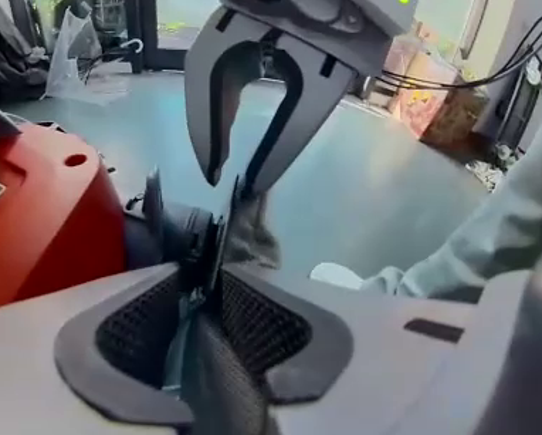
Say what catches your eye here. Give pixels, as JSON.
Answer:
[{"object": "grey dust bag", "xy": [258, 231]}, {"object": "dark inlet", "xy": [170, 226]}]

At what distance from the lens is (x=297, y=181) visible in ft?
2.750

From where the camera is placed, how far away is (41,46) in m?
0.654

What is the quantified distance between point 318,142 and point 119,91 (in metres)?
1.141

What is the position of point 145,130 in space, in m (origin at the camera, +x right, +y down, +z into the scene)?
(-0.534, -0.371, 0.758)

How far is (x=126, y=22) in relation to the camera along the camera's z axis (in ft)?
2.471

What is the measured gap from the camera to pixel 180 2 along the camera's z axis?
0.790m

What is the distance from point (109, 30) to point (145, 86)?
2.212 feet

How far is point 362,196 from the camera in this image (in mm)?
895

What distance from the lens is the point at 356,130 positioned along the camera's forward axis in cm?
123.4

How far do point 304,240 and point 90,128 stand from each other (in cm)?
99.0

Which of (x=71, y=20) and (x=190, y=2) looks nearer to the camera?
(x=71, y=20)

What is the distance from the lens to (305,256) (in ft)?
2.197

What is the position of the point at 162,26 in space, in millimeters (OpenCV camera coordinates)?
(-614, -1211, 882)

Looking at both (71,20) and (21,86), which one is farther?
(21,86)

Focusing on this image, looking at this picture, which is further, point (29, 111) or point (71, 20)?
point (29, 111)

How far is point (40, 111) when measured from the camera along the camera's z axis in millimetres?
578

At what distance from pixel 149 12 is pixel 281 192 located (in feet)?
4.444
